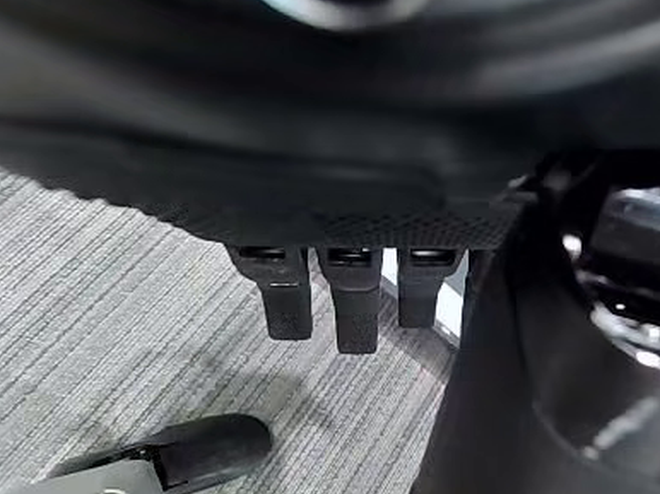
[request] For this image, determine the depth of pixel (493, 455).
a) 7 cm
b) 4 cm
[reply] a) 7 cm
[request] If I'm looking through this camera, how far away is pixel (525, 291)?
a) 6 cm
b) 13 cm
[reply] a) 6 cm
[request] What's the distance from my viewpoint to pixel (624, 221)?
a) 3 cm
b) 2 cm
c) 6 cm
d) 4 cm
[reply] c) 6 cm
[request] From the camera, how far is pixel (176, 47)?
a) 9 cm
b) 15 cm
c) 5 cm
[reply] c) 5 cm
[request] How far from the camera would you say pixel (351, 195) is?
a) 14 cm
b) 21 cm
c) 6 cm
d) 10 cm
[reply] c) 6 cm
